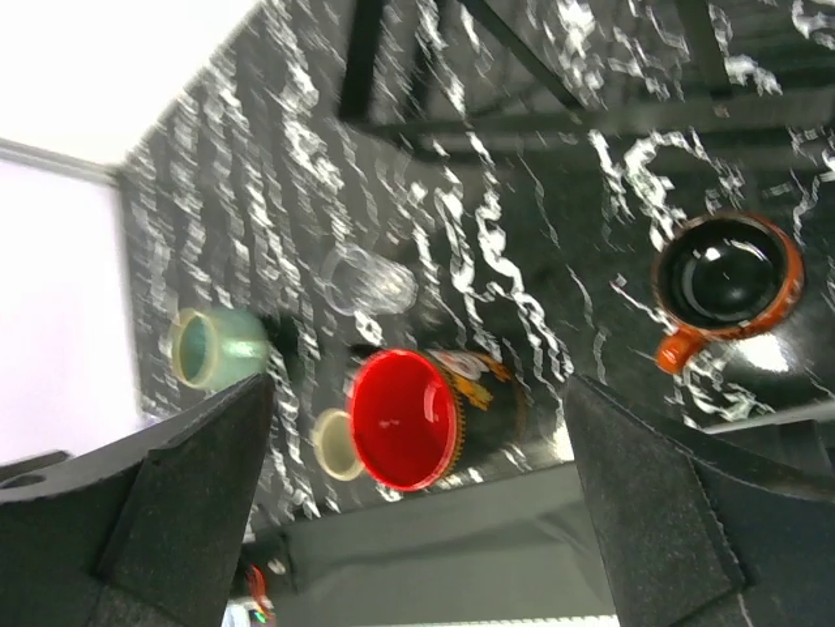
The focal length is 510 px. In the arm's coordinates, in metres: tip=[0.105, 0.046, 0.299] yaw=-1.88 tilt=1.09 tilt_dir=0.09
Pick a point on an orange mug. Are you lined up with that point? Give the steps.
Orange mug: at (728, 273)
Going straight down, the gripper lands at: (655, 371)
Gap right in the image ≈ 0.053 m
Gap up in the image ≈ 0.066 m
Image right, in the arm's axes = (cos(yaw), sin(yaw)) = (cos(-1.88), sin(-1.88)) = (-0.304, -0.953)
Image up, in the arm's axes = (-sin(yaw), cos(yaw)) = (0.953, -0.304)
Move = gap right · image right + gap up · image up = 0.053 · (-0.304, -0.953) + 0.066 · (0.953, -0.304) = (0.047, -0.071) m
Target = tip + move = (0.105, 0.046) + (0.047, -0.071) = (0.152, -0.025) m
Length of the move = √(0.047² + (-0.071)²) = 0.085 m
Lined up (within 0.02 m)? 0.085 ≥ 0.02, so no
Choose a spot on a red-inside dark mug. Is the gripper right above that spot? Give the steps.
Red-inside dark mug: at (431, 412)
Going straight down, the gripper lands at: (655, 371)
Gap right in the image ≈ -0.181 m
Gap up in the image ≈ -0.036 m
Image right, in the arm's axes = (cos(yaw), sin(yaw)) = (cos(-1.88), sin(-1.88)) = (-0.304, -0.953)
Image up, in the arm's axes = (-sin(yaw), cos(yaw)) = (0.953, -0.304)
Move = gap right · image right + gap up · image up = -0.181 · (-0.304, -0.953) + (-0.036) · (0.953, -0.304) = (0.021, 0.183) m
Target = tip + move = (0.105, 0.046) + (0.021, 0.183) = (0.126, 0.229) m
Length of the move = √(0.021² + 0.183²) = 0.184 m
Lined up (within 0.02 m)? 0.184 ≥ 0.02, so no
